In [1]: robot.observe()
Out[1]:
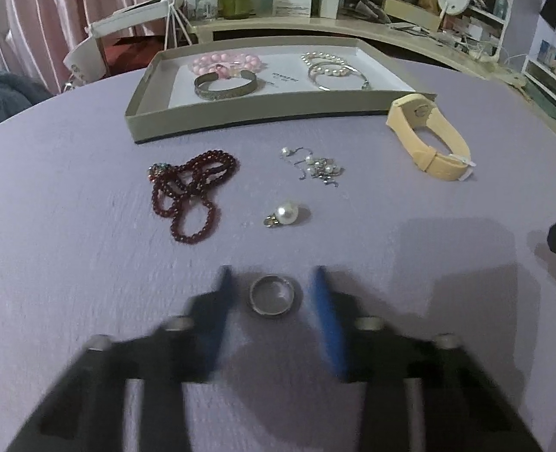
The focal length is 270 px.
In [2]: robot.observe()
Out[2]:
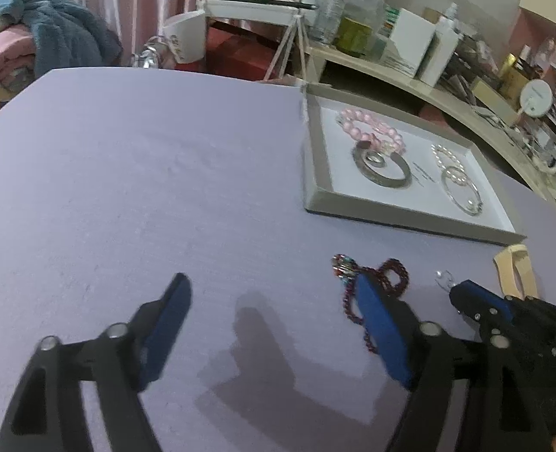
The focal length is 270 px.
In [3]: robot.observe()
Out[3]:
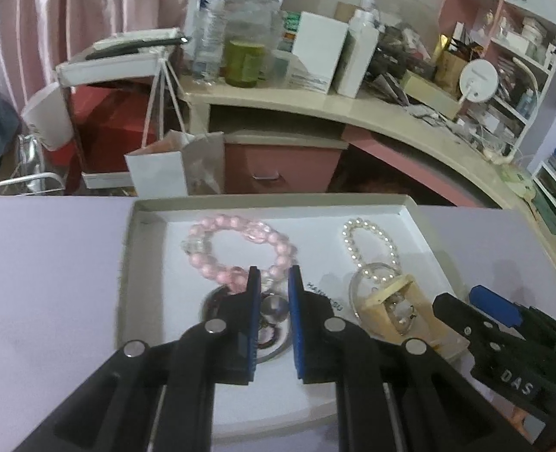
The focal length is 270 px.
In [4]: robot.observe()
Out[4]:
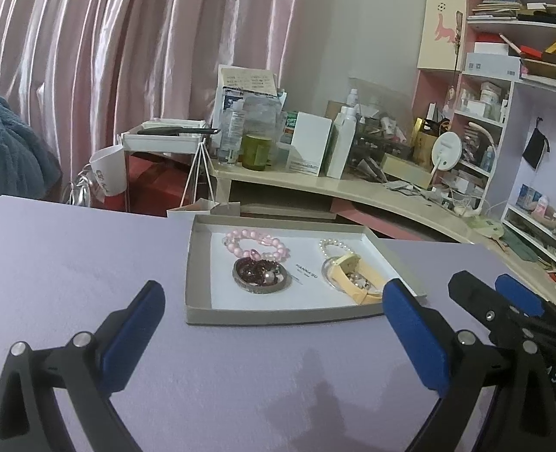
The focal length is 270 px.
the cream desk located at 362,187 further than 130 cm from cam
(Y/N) N
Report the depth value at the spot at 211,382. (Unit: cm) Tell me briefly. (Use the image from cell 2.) Depth: 12.2 cm.
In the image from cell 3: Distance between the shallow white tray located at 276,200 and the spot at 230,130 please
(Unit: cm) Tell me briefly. Roughly 35.4 cm.
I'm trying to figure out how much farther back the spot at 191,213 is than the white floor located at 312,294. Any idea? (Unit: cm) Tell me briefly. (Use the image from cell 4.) Estimated 29.7 cm.
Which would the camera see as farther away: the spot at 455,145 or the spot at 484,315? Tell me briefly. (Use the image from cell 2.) The spot at 455,145, by depth.
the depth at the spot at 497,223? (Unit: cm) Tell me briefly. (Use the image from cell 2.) Estimated at 26.6 cm.
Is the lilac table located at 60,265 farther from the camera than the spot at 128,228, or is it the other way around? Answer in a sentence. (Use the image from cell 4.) I think the spot at 128,228.
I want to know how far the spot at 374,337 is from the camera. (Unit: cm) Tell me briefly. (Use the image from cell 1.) Roughly 8.3 cm from the viewpoint.
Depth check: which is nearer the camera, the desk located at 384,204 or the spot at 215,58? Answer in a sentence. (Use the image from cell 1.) That's the desk located at 384,204.
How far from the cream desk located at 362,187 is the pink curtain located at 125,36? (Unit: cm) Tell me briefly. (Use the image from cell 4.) Close to 102.1 cm.
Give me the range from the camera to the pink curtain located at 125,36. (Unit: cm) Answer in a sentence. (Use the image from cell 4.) The depth is 65.8 cm.
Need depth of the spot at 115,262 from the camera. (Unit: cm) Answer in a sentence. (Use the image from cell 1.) The depth is 13.2 cm.
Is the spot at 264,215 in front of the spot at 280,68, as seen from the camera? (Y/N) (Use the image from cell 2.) Y
